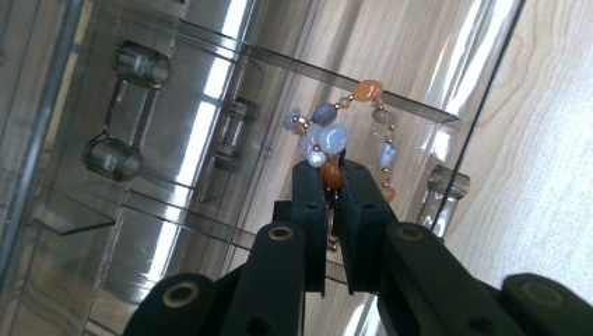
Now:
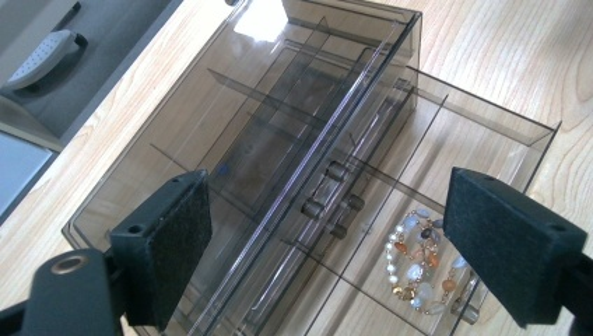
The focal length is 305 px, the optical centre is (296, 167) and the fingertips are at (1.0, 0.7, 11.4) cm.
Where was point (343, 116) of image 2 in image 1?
out of view
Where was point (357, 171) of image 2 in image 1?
[240, 58]
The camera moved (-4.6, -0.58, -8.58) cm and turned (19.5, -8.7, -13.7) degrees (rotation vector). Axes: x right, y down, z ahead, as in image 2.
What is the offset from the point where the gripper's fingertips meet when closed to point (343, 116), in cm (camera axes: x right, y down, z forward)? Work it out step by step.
In image 1: out of view, so can't triangulate
Depth by eye ≈ 16.5 cm
Right of the camera = (x - centre x) × depth / focal length = (343 - 296) × 16.5 / 305 = 2.5 cm
Down from the camera = (y - centre y) × depth / focal length = (116 - 167) × 16.5 / 305 = -2.8 cm
From the fingertips = (right, down, depth) - fingertips = (2.5, -2.8, 16.5) - (1.0, 0.7, 11.4) = (1.5, -3.5, 5.1) cm
Between the fingers? no
